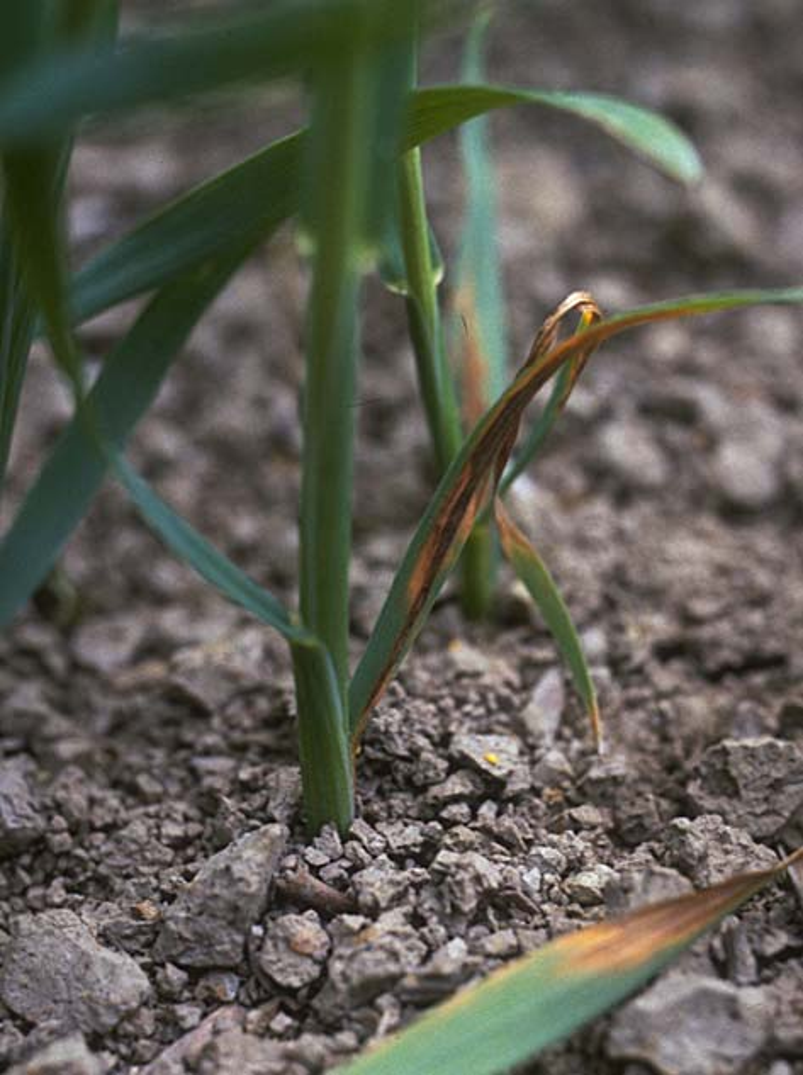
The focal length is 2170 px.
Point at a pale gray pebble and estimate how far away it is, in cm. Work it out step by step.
Pixel: (223, 902)
Opposite edges: (177, 962), (280, 826)
Span in the image = sqrt((280 - 177)^2 + (962 - 826)^2) = 171 px
True span: about 2.1 cm
Depth = focal length * true span / span in the image = 2170 * 2.1 / 171 = 26.6 cm
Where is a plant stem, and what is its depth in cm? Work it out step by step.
Pixel: (328, 413)
Opposite edges: (314, 827), (355, 26)
Span in the image = sqrt((355 - 314)^2 + (827 - 26)^2) = 802 px
True span: about 8.9 cm
Depth = focal length * true span / span in the image = 2170 * 8.9 / 802 = 24.1 cm
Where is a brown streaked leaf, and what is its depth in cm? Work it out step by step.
Pixel: (455, 517)
Opposite edges: (353, 744), (578, 292)
Span in the image = sqrt((578 - 353)^2 + (744 - 292)^2) = 505 px
True span: about 6.3 cm
Depth = focal length * true span / span in the image = 2170 * 6.3 / 505 = 27.1 cm
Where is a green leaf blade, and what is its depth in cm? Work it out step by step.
Pixel: (584, 106)
Opposite edges: (418, 99), (693, 146)
Span in the image = sqrt((693 - 418)^2 + (146 - 99)^2) = 279 px
True span: about 3.5 cm
Depth = focal length * true span / span in the image = 2170 * 3.5 / 279 = 27.2 cm
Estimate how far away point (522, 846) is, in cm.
27.9
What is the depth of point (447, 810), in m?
0.28
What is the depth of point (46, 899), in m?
0.28
